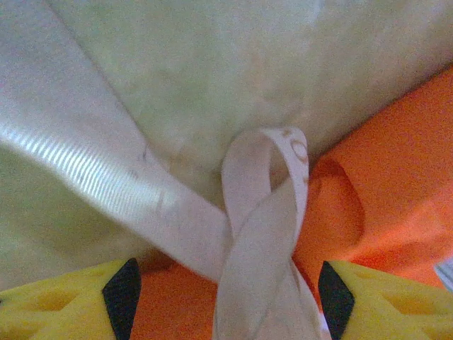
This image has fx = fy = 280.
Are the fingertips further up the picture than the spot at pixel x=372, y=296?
yes

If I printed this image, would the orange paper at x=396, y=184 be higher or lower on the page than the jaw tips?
higher

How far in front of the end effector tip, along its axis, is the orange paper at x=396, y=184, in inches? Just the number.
1.1

